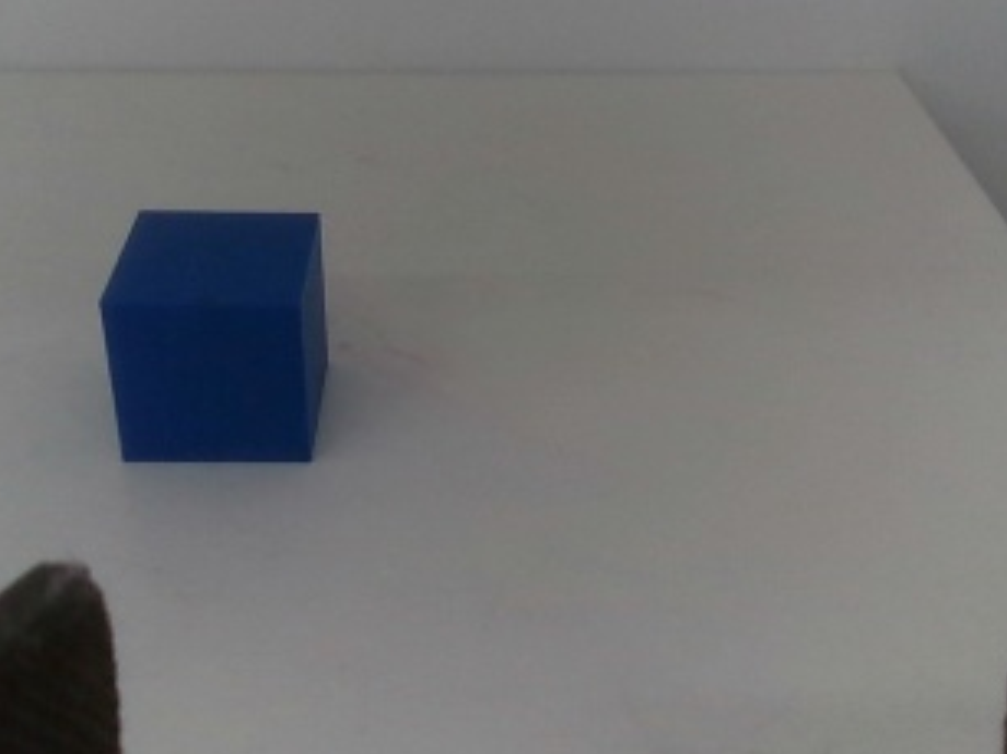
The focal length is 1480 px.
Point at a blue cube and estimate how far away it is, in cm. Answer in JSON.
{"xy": [221, 336], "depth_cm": 38.6}
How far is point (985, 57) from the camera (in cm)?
67.2
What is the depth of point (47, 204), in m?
0.54
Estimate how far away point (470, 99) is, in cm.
63.6
